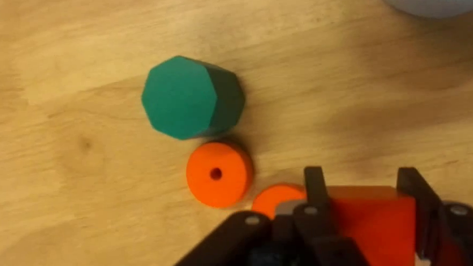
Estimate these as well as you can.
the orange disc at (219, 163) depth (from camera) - 21 cm
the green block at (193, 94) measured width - 5 cm
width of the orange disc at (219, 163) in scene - 4 cm
